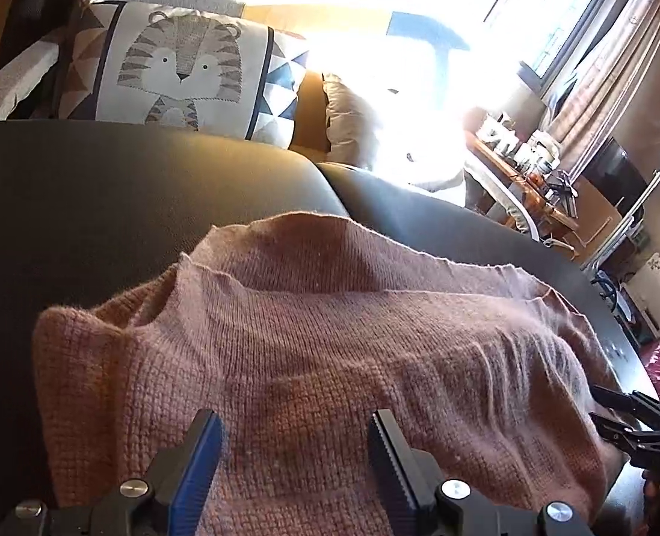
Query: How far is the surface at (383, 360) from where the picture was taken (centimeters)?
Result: 18.1 cm
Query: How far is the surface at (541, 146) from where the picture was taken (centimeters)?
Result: 147.4 cm
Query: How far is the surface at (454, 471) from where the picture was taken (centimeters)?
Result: 15.8 cm
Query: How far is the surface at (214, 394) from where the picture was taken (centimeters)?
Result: 13.8 cm
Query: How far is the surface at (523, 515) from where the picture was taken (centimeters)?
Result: 6.5 cm
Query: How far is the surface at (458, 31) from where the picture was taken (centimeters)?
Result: 98.1 cm
